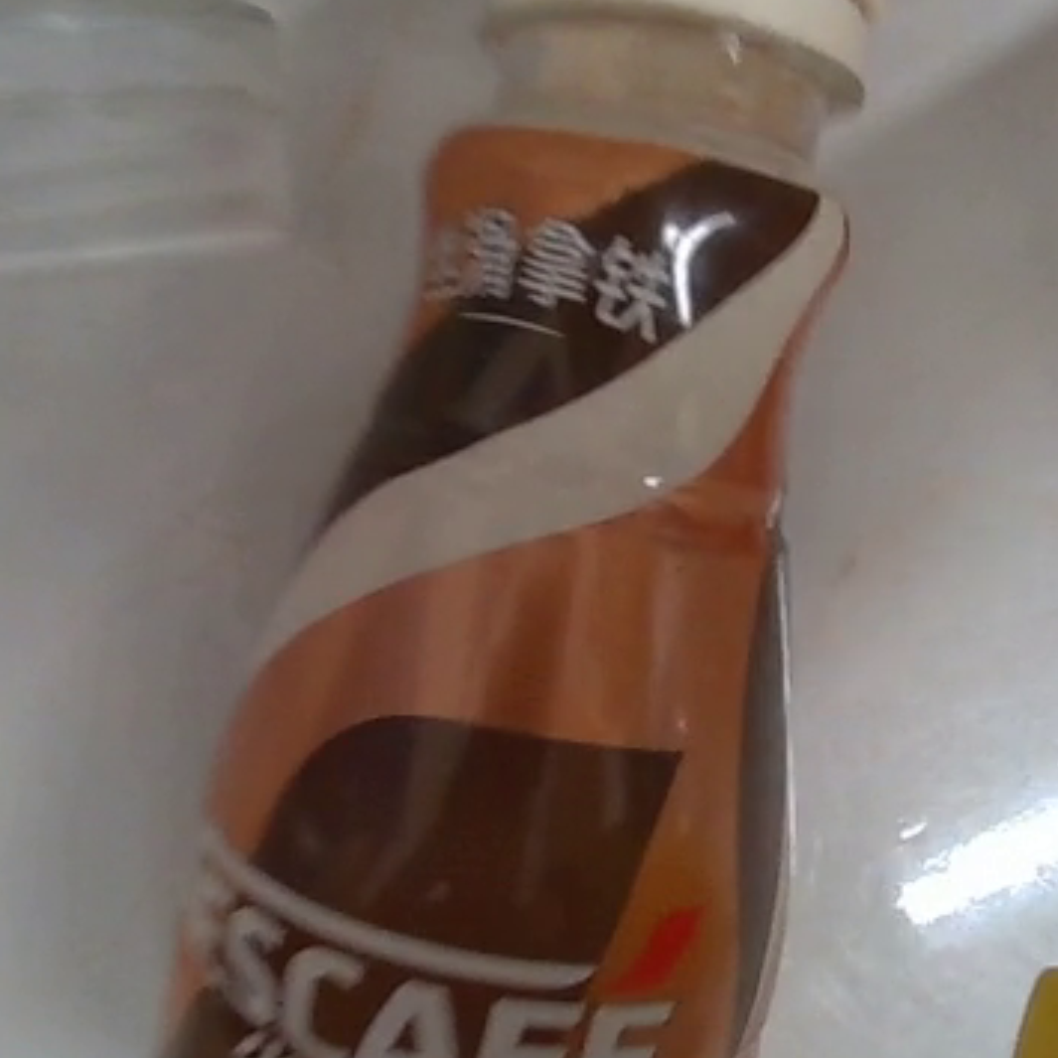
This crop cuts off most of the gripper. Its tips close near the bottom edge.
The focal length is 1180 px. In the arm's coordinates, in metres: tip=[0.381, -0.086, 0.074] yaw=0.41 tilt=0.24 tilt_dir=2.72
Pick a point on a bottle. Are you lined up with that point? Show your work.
Bottle: pixel (481, 925)
Where the gripper would land: (459, 1030)
Error right in the image ~ 0.002 m
Error up in the image ~ 0.010 m
Image right, in the arm's axes = (cos(yaw), sin(yaw)) = (cos(0.41), sin(0.41)) = (0.917, 0.399)
Image up, in the arm's axes = (-sin(yaw), cos(yaw)) = (-0.399, 0.917)
Move = error right * image right + error up * image up = 0.002 * (0.917, 0.399) + 0.010 * (-0.399, 0.917) = (-0.002, 0.010) m
Target = tip + move = (0.381, -0.086) + (-0.002, 0.010) = (0.379, -0.076) m
Distance to move = sqrt((-0.002)**2 + 0.010**2) = 0.010 m
Lined up (within 0.02 m)? 0.010 < 0.02, so yes
